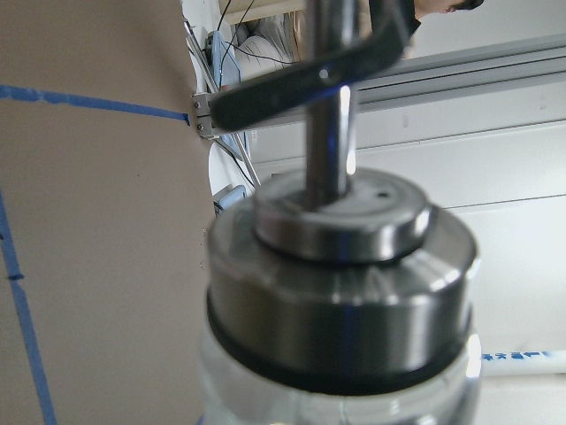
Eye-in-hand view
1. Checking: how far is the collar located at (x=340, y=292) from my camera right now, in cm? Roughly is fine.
16 centimetres
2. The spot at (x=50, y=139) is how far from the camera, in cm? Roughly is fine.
33 centimetres
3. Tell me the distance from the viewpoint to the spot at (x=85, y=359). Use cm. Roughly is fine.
34 centimetres
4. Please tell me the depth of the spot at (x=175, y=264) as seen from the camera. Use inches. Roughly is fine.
20 inches
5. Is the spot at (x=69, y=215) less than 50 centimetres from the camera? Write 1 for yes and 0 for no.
1
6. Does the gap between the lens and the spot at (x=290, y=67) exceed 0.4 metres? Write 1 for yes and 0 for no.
0
